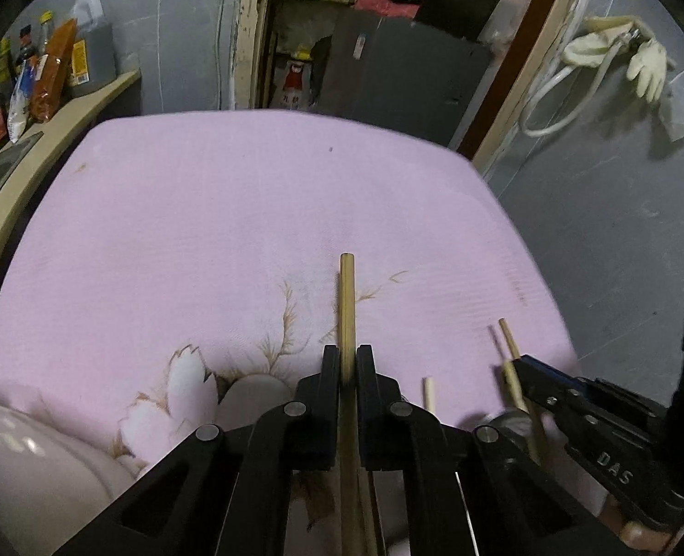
Guess how far pixel (314, 393) is from the lens. (Unit: centimetres) -> 8.5
Which is further off, pixel (294, 263) or pixel (163, 115)? -> pixel (163, 115)
Report the point-to-point distance between pixel (163, 115) and pixel (130, 306). (Unit: centimetres) -> 22.2
does pixel (130, 306) sit further than 20 centimetres away from the lens -> no
What's the range from the camera to pixel (555, 384) (centimetres)? -> 11.1
At what distance from the camera does pixel (272, 150) appear (centimetres)? -> 21.3
What distance separates pixel (472, 172) from the camera (centimetres)? -> 28.8
